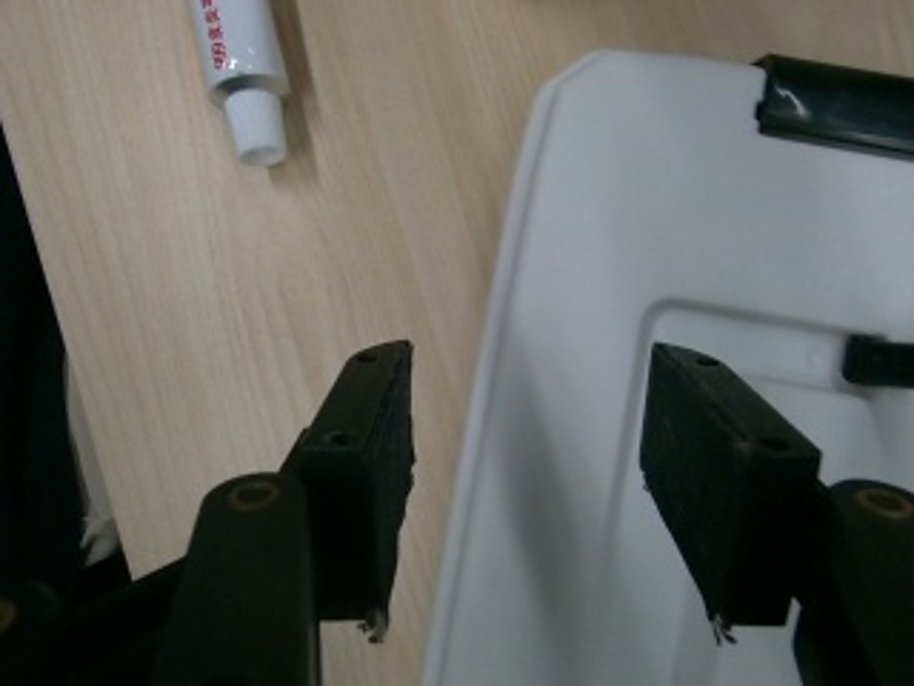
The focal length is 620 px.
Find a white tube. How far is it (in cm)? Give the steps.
Position in the image: (238, 84)
Opposite edges: (210, 87), (283, 71)
Apparent size = √((283 − 210)² + (87 − 71)²) = 75 px
Actual size ≈ 1.9 cm
Depth = focal length × actual size / apparent size = 620 × 1.9 / 75 = 15.7 cm
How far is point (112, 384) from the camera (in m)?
0.183
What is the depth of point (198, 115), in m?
0.184
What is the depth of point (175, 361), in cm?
18.2
